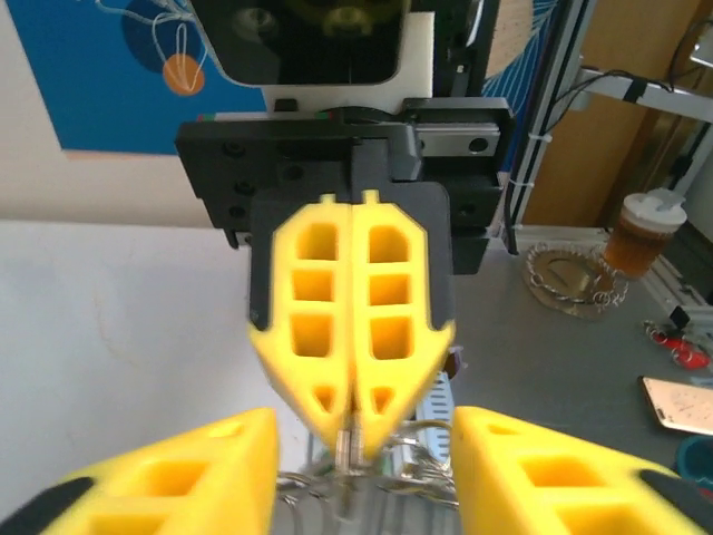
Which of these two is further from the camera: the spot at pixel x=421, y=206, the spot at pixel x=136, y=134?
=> spot at pixel x=136, y=134
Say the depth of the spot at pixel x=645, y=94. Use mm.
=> 605
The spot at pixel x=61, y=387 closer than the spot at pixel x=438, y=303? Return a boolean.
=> False
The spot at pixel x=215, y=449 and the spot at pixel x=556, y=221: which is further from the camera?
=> spot at pixel x=556, y=221
